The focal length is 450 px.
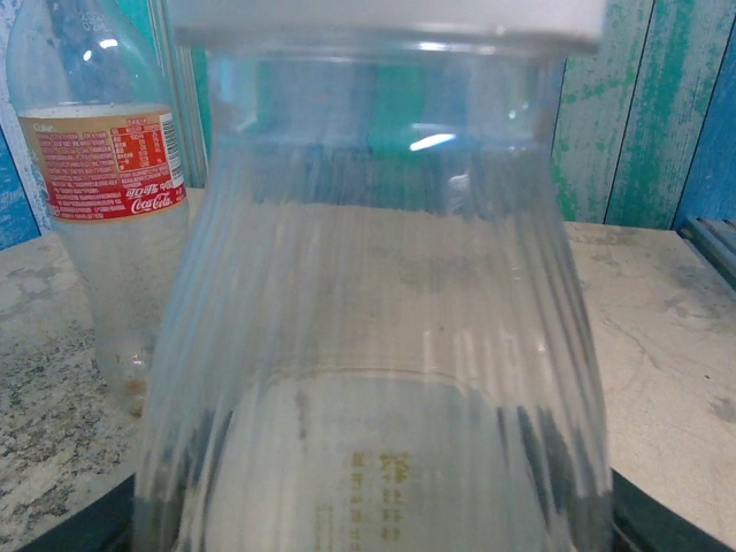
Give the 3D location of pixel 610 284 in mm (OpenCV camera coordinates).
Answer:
(215, 7, 400)

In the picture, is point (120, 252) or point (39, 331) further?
point (39, 331)

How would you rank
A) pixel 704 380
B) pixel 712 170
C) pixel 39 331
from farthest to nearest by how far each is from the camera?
1. pixel 712 170
2. pixel 39 331
3. pixel 704 380

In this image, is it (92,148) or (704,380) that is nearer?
(92,148)

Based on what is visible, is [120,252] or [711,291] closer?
[120,252]

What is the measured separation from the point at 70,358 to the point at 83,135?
0.188 meters

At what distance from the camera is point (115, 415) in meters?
0.255

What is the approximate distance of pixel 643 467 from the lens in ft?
0.727

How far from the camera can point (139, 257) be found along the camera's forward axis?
0.217 metres

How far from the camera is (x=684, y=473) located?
0.219 meters

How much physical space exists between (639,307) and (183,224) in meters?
0.347

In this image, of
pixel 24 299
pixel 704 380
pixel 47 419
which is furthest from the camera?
pixel 24 299

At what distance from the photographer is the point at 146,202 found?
20.6cm

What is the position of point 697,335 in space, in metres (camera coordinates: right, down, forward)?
(0.241, 0.043, 0.327)

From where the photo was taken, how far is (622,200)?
0.584 meters

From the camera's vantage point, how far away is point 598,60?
0.524 m

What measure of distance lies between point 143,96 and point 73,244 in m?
0.077

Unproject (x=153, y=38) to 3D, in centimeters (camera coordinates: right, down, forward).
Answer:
(-32.0, -35.2, 65.6)

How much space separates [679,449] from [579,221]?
43.5cm

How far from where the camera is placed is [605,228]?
0.534 meters

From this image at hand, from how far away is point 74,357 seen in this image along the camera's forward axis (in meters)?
0.306

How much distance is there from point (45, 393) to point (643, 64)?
2.138ft

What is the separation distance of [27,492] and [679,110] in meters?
0.682
